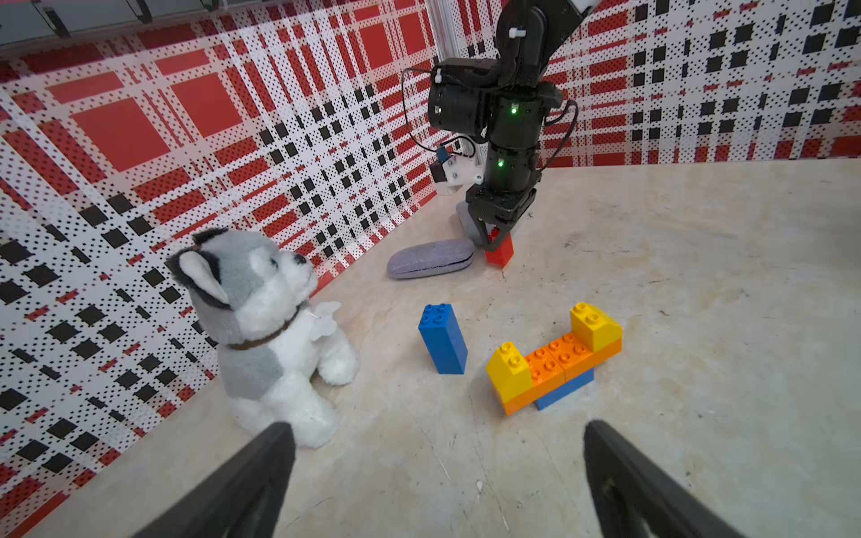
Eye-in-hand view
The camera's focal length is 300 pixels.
To put the plush husky at the image centre by turning the camera, should the camera turn right or left?
Answer:
left
Which side of the plush husky is the inner side, facing the tall blue lego brick at (437, 327), in the image, right or left?
Answer:
right
